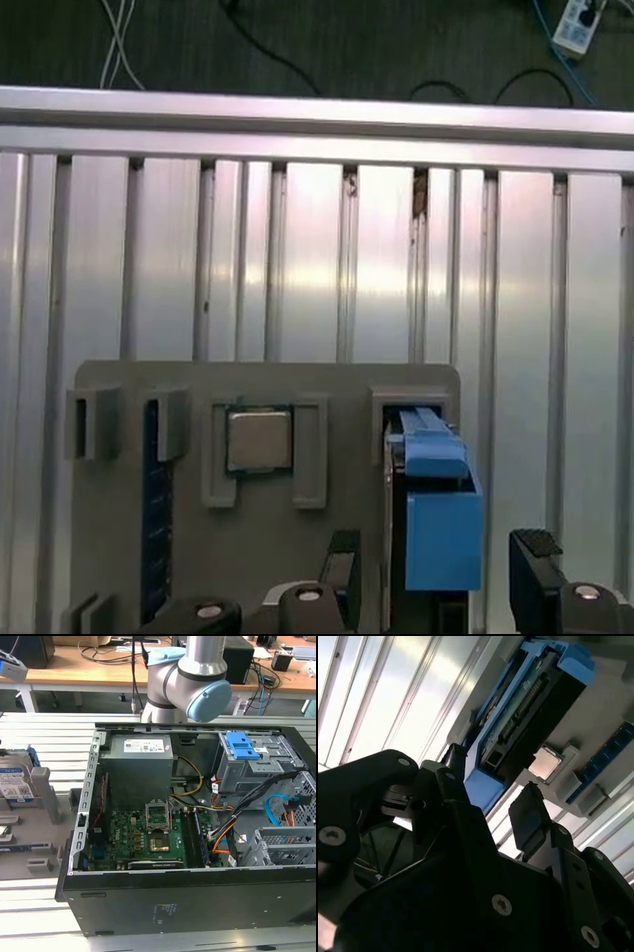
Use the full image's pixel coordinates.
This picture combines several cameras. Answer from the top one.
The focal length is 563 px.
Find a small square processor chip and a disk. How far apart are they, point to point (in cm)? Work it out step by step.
Small square processor chip: at (260, 438), depth: about 29.2 cm
Disk: at (441, 518), depth: about 15.2 cm
Offset across the image: about 8.4 cm
Depth offset = 29.2 - 15.2 = 14.0 cm
Total distance = sqrt(offset across the image^2 + depth offset^2) = sqrt(8.4^2 + 14.0^2) = 16.3 cm
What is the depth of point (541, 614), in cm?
11.7
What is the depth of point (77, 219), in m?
0.310
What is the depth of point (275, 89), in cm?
115.6
